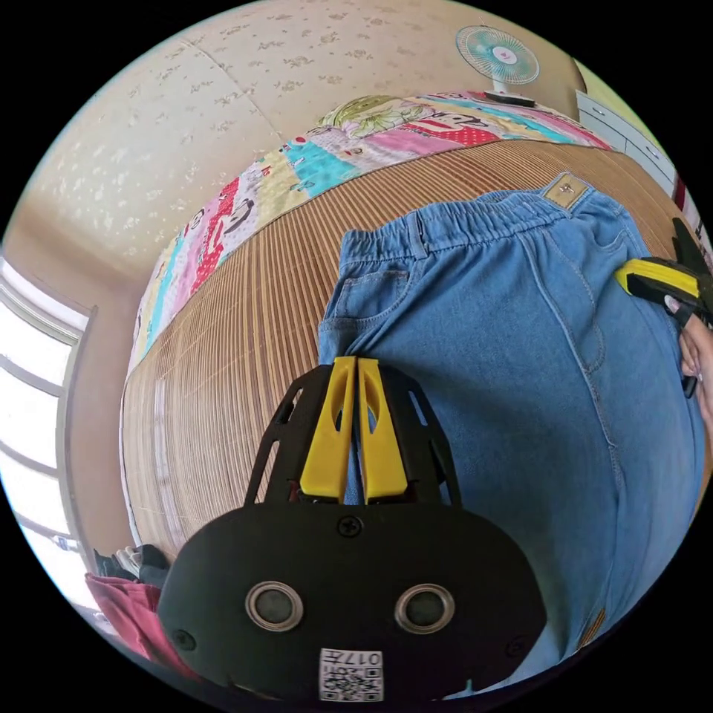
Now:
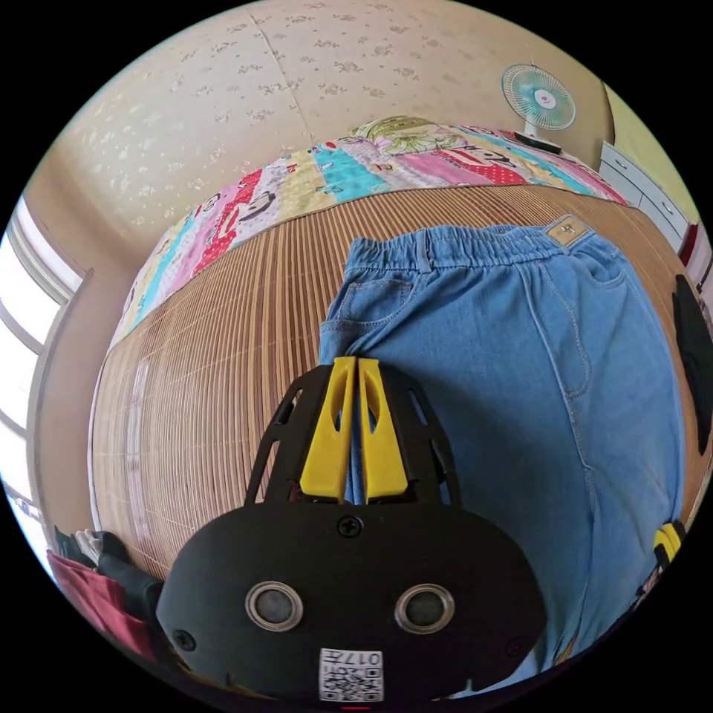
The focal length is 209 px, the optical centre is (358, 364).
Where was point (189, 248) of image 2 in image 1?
[184, 267]
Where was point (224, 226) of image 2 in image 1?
[212, 241]
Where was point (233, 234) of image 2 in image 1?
[220, 247]
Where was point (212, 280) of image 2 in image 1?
[208, 295]
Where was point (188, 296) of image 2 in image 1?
[188, 314]
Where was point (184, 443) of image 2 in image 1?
[203, 449]
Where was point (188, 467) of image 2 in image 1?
[208, 470]
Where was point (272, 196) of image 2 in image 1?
[250, 203]
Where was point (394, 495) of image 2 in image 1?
on the gripper
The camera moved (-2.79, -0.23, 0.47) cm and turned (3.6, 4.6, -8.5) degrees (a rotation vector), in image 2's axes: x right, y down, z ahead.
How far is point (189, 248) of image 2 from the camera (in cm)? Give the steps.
In image 1: (184, 267)
Lens distortion: too large to triangulate
Depth by eye ≈ 41.9 cm
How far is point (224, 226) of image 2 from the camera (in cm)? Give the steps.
In image 1: (212, 241)
Lens distortion: too large to triangulate
Depth by eye ≈ 39.8 cm
